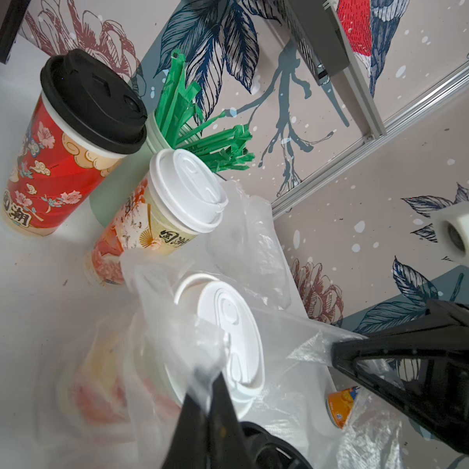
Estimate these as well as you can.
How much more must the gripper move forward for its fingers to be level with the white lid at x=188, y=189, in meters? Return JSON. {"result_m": 0.156}
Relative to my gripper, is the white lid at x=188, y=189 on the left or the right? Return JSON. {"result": "left"}
